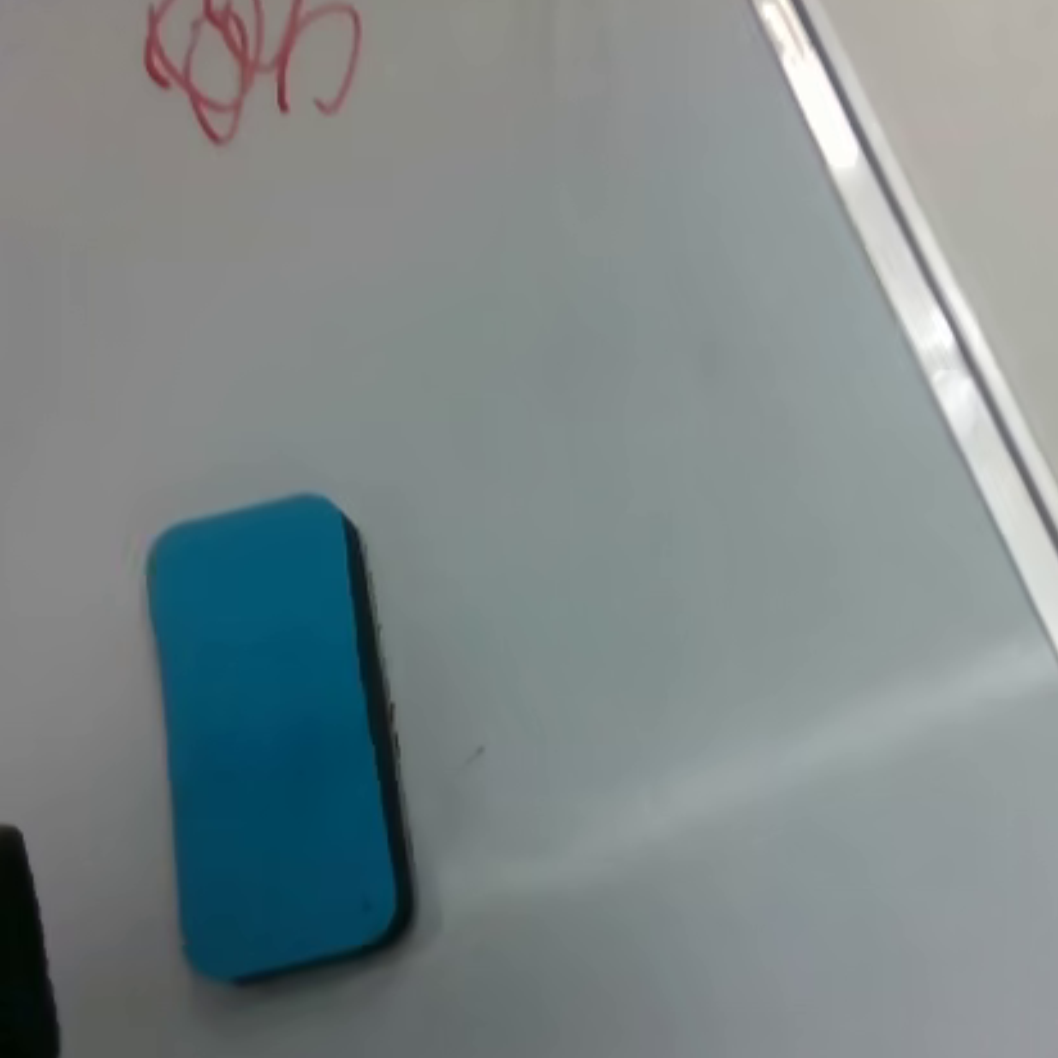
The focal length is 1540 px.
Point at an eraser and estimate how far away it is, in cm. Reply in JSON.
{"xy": [278, 733], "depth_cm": 39.0}
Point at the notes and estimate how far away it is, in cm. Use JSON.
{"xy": [252, 44], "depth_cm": 50.7}
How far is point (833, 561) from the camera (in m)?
0.40
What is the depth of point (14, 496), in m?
0.45
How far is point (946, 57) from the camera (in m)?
0.45
